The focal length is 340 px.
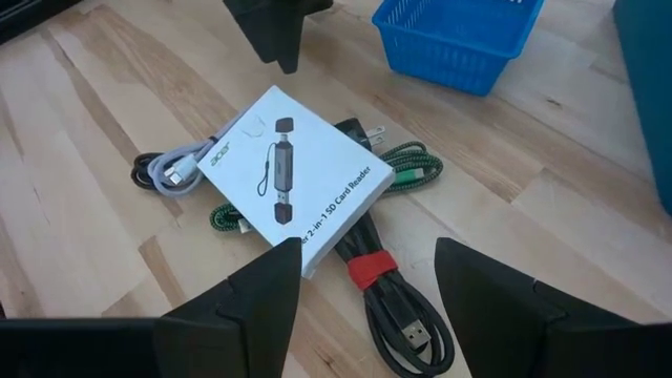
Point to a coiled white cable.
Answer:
[180,167]

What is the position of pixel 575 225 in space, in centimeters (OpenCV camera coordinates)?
(16.3, 2.3, 23.1)

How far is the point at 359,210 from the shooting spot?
0.677ft

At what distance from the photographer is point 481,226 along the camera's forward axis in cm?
23.9

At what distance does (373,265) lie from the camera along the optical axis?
20.8cm

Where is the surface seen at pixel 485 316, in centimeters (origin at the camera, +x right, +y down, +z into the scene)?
(3.4, 2.9, 7.7)

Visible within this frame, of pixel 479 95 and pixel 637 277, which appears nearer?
pixel 637 277

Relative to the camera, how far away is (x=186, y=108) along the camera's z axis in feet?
1.08

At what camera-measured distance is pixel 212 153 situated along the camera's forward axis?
0.25 metres

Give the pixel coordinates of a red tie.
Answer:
(374, 267)

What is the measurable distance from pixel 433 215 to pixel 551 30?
0.23 metres

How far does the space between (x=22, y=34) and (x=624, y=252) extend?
2.167 feet

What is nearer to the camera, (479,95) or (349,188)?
(349,188)

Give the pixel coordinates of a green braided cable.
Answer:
(408, 167)

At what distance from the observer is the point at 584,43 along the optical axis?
307 mm

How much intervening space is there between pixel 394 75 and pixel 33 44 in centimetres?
43.8

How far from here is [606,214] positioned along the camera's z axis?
232 mm

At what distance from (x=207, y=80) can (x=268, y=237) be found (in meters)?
0.21

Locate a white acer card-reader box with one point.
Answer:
[289, 180]

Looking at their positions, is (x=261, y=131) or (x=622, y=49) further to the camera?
(x=622, y=49)

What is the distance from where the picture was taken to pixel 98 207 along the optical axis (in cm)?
28.5
